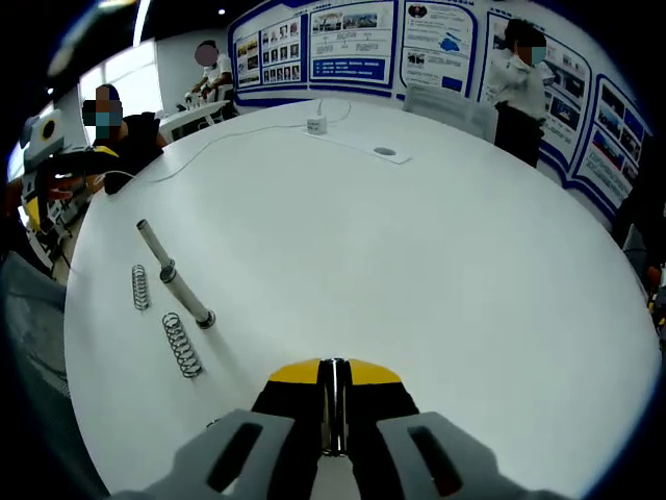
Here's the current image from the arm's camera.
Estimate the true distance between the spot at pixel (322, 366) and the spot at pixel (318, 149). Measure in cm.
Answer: ~36.3 cm
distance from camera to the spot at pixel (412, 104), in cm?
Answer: ~75.0 cm
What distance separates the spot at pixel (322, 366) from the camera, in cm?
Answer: ~9.6 cm
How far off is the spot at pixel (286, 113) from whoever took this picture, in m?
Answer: ~0.642 m
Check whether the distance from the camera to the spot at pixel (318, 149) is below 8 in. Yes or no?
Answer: No
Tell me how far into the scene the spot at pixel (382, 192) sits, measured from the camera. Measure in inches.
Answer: ~10.3 in
